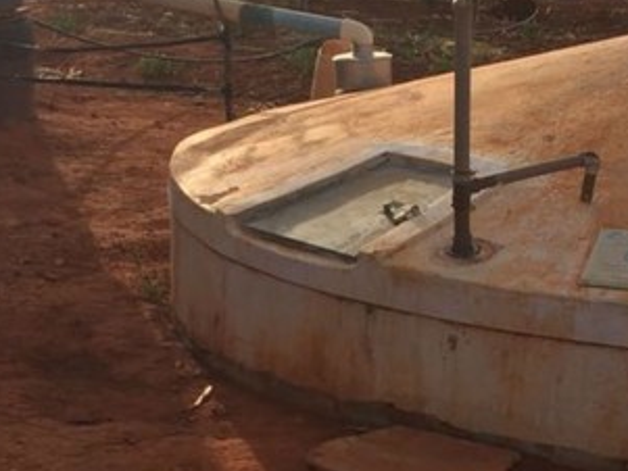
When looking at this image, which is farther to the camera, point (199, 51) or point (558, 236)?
point (199, 51)

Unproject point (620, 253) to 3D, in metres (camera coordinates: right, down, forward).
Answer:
(0.98, 0.06, 4.74)

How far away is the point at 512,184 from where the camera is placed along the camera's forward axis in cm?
525

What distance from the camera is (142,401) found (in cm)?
549

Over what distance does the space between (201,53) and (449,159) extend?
809cm

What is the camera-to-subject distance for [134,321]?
248 inches

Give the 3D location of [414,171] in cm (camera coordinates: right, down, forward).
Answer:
(38, -24, 560)

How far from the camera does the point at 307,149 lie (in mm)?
5972

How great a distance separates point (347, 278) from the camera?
493 cm

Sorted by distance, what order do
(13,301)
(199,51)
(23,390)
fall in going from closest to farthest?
(23,390), (13,301), (199,51)

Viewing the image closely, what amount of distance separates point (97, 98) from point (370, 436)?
6561 mm

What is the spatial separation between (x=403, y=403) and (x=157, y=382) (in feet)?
3.72

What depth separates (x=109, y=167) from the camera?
8940mm

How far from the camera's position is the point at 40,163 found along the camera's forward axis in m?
8.90

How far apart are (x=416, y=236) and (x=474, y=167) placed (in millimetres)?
490

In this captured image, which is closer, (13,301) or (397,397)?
(397,397)

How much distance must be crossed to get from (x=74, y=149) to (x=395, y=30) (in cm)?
550

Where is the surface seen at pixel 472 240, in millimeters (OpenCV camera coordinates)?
(523, 17, 4860)

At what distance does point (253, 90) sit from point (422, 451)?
6839 millimetres

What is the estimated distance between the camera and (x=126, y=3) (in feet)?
50.5

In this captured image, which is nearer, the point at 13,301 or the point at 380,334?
the point at 380,334

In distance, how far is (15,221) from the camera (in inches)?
302

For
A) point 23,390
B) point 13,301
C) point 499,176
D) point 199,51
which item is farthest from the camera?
point 199,51
